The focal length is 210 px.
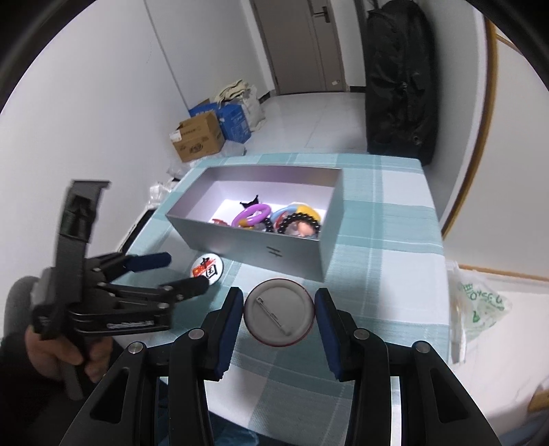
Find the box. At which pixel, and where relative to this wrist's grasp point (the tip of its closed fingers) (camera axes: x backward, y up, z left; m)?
(247, 240), offset (-0.055, 0.034, 0.029)

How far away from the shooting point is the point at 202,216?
0.279 metres

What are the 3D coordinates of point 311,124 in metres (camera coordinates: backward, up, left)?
(-1.408, 0.845, -0.237)

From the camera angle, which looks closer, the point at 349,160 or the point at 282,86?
the point at 349,160

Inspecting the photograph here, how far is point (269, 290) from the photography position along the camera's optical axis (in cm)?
12.6

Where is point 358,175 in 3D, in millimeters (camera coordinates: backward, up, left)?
(-285, 92, -115)

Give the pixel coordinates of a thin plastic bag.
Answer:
(480, 305)

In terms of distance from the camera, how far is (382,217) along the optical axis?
8.96 inches

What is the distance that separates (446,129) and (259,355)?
1.620 feet

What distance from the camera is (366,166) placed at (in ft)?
0.967

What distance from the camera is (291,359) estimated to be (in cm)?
15.6

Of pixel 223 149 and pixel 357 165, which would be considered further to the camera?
pixel 223 149

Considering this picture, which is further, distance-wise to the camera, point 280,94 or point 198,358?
point 280,94

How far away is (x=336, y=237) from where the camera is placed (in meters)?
0.219

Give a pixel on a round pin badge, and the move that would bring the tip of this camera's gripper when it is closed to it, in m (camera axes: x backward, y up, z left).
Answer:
(279, 314), offset (0.011, -0.008, 0.001)

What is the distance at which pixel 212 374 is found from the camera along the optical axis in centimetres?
6.2

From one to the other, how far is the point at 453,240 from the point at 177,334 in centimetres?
55.0

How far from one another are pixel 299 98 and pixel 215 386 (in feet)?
8.043

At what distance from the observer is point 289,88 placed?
2081mm

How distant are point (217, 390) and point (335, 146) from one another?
1.266 metres
